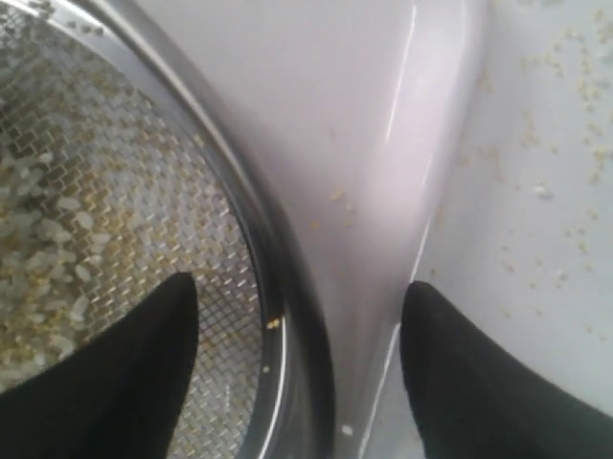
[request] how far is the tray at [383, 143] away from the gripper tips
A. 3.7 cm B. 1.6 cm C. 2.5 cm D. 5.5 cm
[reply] D. 5.5 cm
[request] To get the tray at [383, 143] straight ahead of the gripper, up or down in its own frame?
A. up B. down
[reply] A. up
